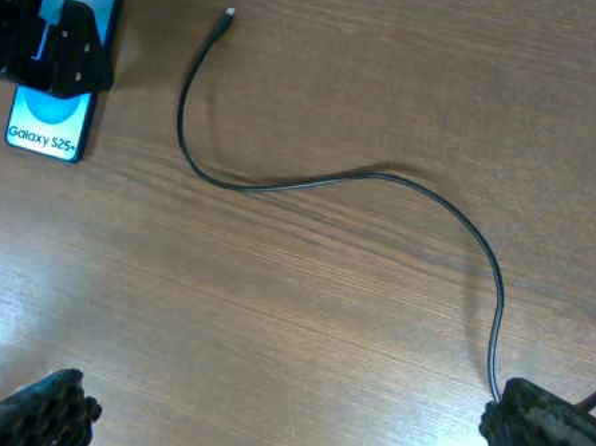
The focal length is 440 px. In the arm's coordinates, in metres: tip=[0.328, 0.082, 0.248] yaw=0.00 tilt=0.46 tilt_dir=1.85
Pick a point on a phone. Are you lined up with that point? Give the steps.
Phone: pixel (50, 119)
Spot straight below the gripper: (339, 285)
Gap right in the picture: about -0.251 m
Gap up in the picture: about 0.140 m
Picture right, in the arm's axes = (cos(yaw), sin(yaw)) = (cos(0.00), sin(0.00)) = (1.000, 0.000)
Picture up, in the arm's axes = (-sin(yaw), cos(yaw)) = (0.000, 1.000)
Move = gap right * picture right + gap up * picture up = -0.251 * (1.000, 0.000) + 0.140 * (0.000, 1.000) = (-0.251, 0.140) m
Target = tip + move = (0.328, 0.082) + (-0.251, 0.140) = (0.077, 0.222) m
Length of the move = sqrt((-0.251)^2 + 0.140^2) = 0.287 m
Lined up (within 0.02 m)? 0.287 >= 0.02, so no
